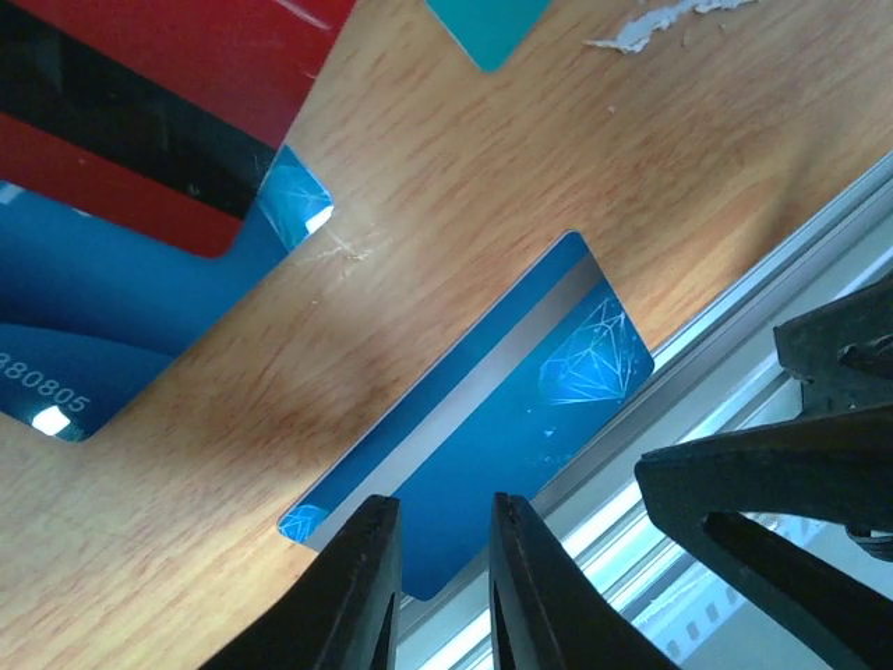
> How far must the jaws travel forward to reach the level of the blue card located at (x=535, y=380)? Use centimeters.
Something like 3.6 centimeters.
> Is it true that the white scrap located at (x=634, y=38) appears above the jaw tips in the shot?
Yes.
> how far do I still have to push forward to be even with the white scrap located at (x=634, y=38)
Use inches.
Something like 1.6 inches.
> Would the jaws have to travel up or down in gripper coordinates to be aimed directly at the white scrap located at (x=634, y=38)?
Go up.
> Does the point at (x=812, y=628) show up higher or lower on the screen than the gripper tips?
The point at (x=812, y=628) is lower in the shot.
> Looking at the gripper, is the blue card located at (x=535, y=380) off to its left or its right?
From what I can see, right.
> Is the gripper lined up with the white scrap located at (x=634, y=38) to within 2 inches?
No
